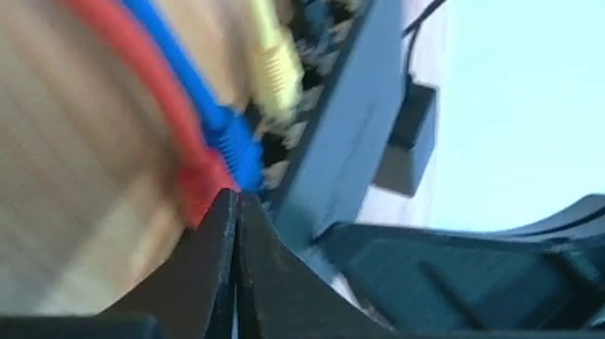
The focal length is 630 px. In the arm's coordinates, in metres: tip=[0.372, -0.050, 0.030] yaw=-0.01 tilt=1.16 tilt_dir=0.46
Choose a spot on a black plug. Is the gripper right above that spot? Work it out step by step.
Black plug: pixel (412, 138)
Going straight down, the gripper lands at: (151, 192)
Error right in the image ≈ 0.220 m
Error up in the image ≈ -0.074 m (measured in the arm's xy plane; from this camera angle, the point appears above the landing spot)
Image right, in the arm's axes = (cos(yaw), sin(yaw)) = (cos(-0.01), sin(-0.01)) = (1.000, -0.010)
Image up, in the arm's axes = (-sin(yaw), cos(yaw)) = (0.010, 1.000)
Move = error right × image right + error up × image up = 0.220 × (1.000, -0.010) + (-0.074) × (0.010, 1.000) = (0.219, -0.076) m
Target = tip + move = (0.372, -0.050) + (0.219, -0.076) = (0.591, -0.126) m
Length of the move = √(0.219² + (-0.076)²) = 0.232 m
Lined up (within 0.02 m)? 0.232 ≥ 0.02, so no
